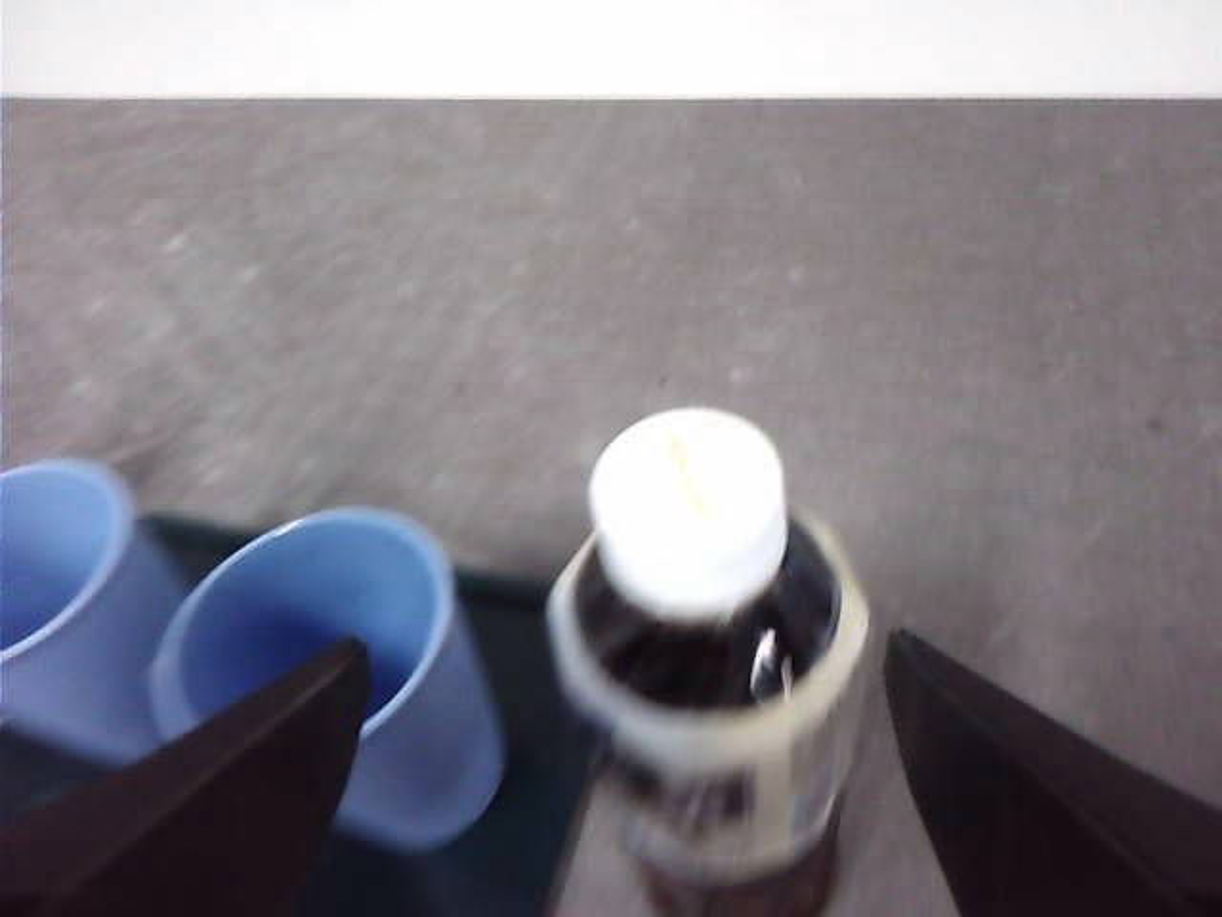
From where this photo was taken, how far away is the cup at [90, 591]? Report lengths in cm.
Estimated at 26.5 cm.

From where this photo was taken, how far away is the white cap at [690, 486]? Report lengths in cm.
Estimated at 13.4 cm.

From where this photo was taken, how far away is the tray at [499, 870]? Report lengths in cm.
Estimated at 29.3 cm.

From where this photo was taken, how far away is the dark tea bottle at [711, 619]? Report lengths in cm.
Estimated at 13.9 cm.

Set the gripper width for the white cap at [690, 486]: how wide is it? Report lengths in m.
I'd put it at 0.030 m.

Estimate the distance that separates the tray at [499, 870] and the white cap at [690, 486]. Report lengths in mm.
Around 216 mm, point to point.

